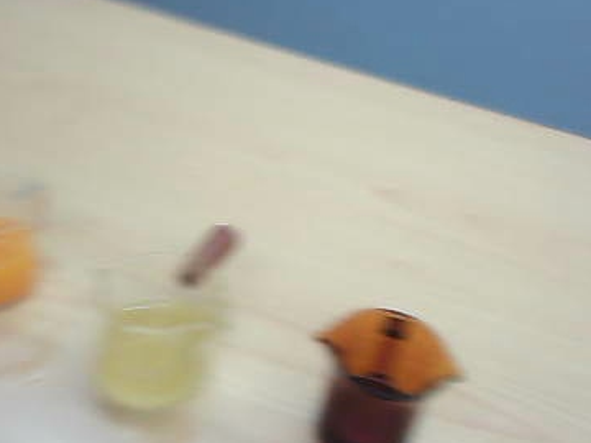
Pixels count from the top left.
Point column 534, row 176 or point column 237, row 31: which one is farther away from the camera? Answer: point column 237, row 31
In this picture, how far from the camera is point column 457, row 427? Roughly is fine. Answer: approx. 403 mm
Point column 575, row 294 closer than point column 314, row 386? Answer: no
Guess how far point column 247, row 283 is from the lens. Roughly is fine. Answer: approx. 471 mm
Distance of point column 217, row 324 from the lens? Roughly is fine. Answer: approx. 429 mm
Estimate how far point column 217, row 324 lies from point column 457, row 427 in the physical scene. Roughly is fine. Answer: approx. 145 mm
